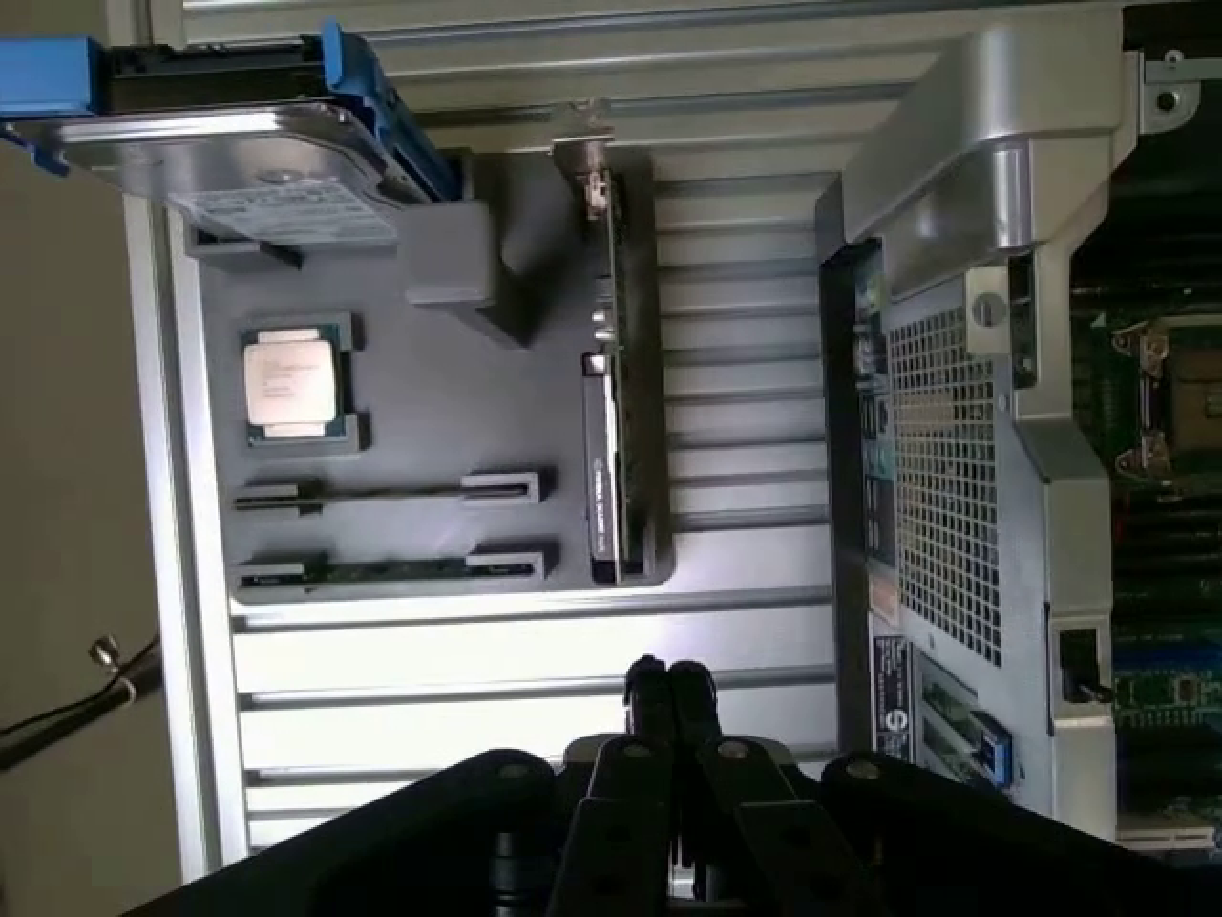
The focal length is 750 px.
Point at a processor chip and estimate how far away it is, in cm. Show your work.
Pixel: (291, 371)
Opposite edges: (288, 328), (295, 439)
Size in pixels = √((295 - 288)² + (439 - 328)²) = 111 px
Physical size ≈ 5.1 cm
Distance = focal length × physical size / size in pixels = 750 × 5.1 / 111 = 34.5 cm
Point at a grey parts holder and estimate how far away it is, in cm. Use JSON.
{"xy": [468, 396], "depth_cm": 35.4}
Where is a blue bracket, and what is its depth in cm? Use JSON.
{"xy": [354, 75], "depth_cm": 20.0}
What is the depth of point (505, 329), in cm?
29.1
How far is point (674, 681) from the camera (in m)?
0.14
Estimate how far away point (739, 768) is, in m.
0.10
